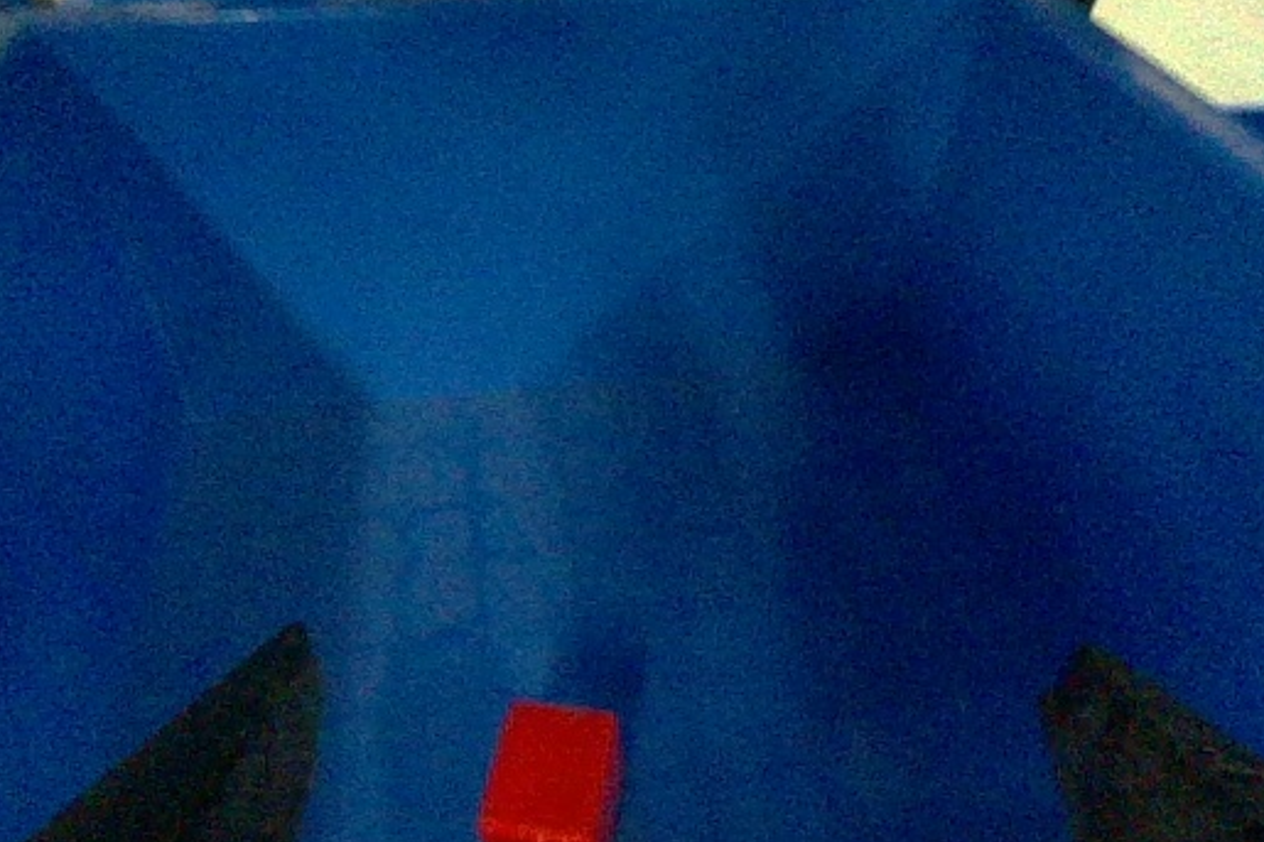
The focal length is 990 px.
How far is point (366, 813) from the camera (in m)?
0.291
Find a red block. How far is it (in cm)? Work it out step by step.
Pixel: (543, 818)
Opposite edges: (480, 817), (610, 840)
Size in the image = √((610 − 480)² + (840 − 817)²) = 132 px
Actual size ≈ 3.2 cm
Distance = focal length × actual size / size in the image = 990 × 3.2 / 132 = 24.0 cm
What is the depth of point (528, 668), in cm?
33.0
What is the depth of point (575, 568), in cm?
36.2
